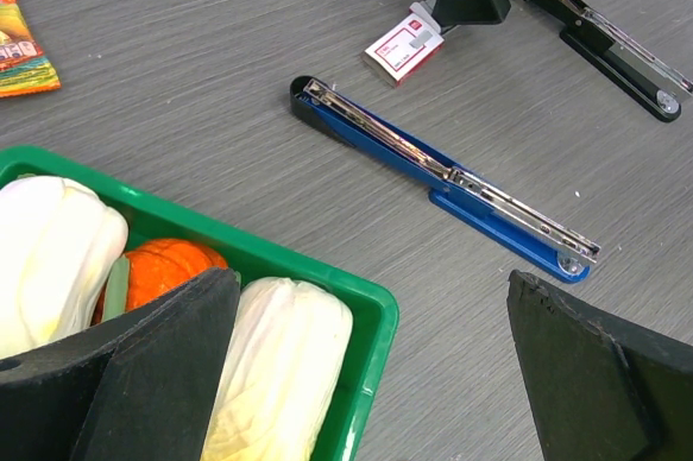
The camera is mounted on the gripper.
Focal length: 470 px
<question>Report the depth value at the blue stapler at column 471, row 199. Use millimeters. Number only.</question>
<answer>371</answer>
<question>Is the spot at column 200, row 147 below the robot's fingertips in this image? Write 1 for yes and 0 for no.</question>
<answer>0</answer>
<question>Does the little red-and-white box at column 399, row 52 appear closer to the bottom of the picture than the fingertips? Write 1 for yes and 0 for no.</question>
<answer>0</answer>
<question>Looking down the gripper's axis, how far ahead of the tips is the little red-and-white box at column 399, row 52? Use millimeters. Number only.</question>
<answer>292</answer>
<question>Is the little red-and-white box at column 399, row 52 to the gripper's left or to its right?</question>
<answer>right</answer>
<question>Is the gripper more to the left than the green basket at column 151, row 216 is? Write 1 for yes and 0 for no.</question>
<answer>0</answer>
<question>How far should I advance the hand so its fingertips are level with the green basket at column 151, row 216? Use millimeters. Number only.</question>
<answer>93</answer>
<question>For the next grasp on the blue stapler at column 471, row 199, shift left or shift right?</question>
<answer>right</answer>
